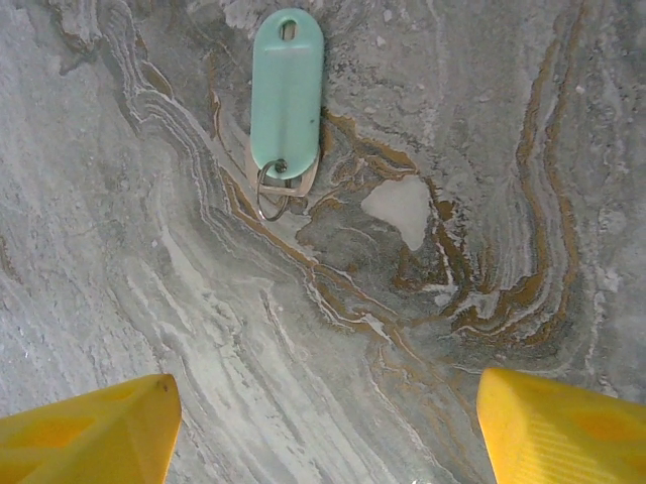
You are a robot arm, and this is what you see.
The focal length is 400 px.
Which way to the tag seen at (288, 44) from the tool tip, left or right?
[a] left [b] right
a
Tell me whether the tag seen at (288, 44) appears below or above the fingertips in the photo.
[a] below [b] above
b
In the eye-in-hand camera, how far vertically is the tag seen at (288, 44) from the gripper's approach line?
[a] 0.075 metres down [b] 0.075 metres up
b
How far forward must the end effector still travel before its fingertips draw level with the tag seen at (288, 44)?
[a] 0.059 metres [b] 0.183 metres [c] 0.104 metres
a
